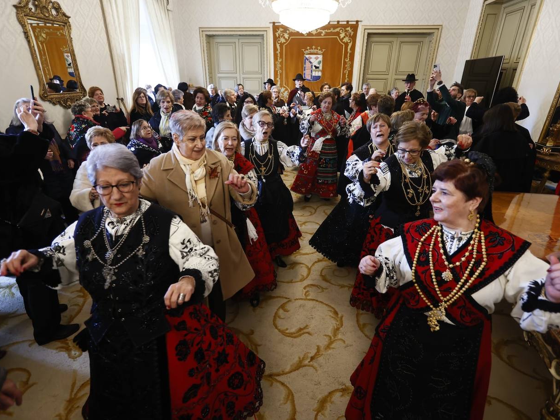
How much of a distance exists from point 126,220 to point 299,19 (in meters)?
5.14

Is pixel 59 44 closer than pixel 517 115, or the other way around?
pixel 517 115

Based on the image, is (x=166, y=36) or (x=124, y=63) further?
(x=166, y=36)

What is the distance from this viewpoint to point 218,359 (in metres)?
1.61

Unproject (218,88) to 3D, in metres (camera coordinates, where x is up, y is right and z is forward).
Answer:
(3.84, -1.94, 10.05)

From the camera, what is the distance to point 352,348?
2350 mm

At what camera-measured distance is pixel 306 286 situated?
304 centimetres

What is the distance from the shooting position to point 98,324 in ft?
4.84

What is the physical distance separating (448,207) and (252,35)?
9.49 metres

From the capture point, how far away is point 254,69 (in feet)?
31.8

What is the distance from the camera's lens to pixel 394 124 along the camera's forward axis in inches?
115

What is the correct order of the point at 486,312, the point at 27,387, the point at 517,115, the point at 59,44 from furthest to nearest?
the point at 59,44
the point at 517,115
the point at 27,387
the point at 486,312

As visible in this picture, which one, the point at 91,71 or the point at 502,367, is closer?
the point at 502,367

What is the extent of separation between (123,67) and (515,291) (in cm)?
735

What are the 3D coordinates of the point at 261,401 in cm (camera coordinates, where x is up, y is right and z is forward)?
(-111, -11, 184)

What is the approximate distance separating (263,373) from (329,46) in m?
9.28

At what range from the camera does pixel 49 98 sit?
15.3 feet

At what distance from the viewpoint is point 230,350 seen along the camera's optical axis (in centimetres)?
167

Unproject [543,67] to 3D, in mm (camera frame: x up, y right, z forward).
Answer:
(2437, 4492, 5445)

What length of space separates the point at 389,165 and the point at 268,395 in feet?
5.72

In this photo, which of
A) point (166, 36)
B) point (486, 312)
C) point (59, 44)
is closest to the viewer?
point (486, 312)

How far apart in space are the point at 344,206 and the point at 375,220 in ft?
2.19

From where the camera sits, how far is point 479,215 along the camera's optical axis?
55.6 inches
